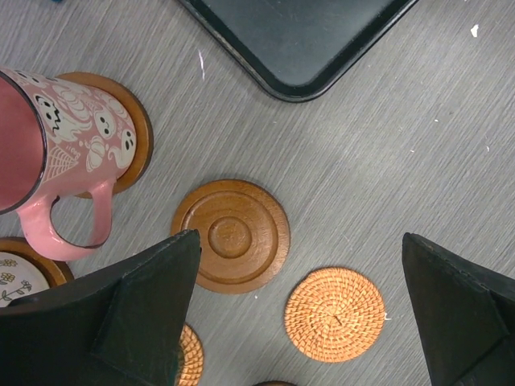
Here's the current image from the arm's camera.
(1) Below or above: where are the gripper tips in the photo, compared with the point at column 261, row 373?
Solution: above
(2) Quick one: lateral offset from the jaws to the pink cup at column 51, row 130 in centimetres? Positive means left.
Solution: 14.0
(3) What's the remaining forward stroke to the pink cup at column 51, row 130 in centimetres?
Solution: 6.9
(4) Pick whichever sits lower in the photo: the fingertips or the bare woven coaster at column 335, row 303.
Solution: the bare woven coaster at column 335, row 303
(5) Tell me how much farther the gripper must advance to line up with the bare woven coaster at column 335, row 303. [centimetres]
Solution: 5.5
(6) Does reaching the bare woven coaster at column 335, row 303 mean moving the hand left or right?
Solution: right
